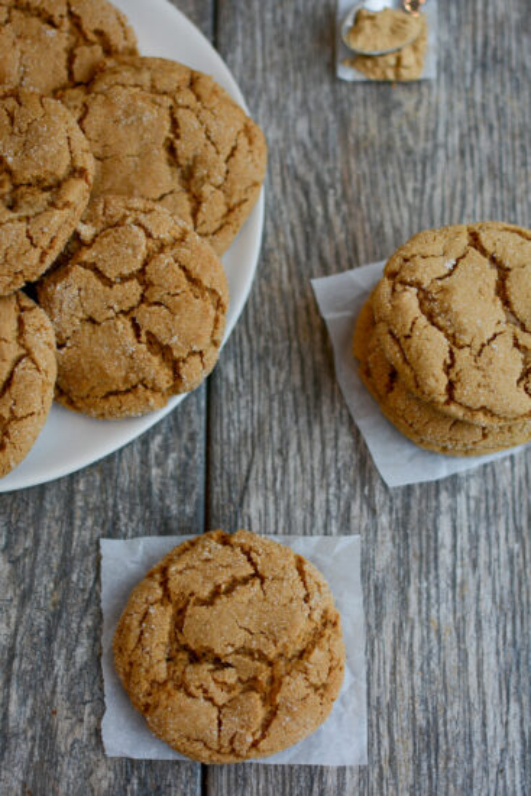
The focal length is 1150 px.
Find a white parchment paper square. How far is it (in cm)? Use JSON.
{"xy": [349, 605], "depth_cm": 44.0}
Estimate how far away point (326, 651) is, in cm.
41.5
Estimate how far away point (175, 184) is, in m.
0.417
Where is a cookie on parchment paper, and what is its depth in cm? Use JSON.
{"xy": [230, 647], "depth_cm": 41.1}
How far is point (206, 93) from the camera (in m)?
0.422
